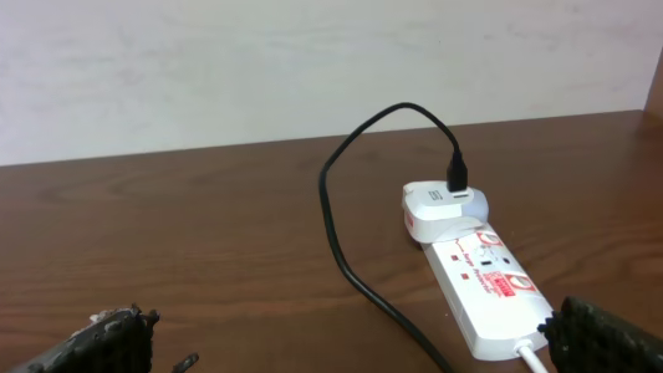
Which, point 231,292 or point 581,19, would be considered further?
point 581,19

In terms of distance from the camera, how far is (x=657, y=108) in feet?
2.05

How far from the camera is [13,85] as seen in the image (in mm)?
551

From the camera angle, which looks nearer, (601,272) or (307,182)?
(601,272)

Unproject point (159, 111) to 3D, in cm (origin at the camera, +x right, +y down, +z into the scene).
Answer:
(-24.6, -10.8, 58.7)

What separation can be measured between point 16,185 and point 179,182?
0.752ft

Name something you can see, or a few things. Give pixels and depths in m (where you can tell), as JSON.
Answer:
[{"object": "socket", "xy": [482, 285], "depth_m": 0.302}, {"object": "cable", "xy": [343, 261]}]

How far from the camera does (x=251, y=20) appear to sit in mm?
539

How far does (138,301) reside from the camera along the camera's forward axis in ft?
1.13

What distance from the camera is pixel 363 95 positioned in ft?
1.98

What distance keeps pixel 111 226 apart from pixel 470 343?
1.270 feet

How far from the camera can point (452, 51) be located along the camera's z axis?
58.2 centimetres

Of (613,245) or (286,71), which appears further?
(286,71)

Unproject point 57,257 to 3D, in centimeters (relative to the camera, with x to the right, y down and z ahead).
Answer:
(-27.4, 7.2, 40.6)

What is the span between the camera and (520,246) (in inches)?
14.79

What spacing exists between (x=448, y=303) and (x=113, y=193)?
0.42 meters

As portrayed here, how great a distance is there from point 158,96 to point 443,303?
47.6 cm

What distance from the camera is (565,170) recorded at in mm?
496
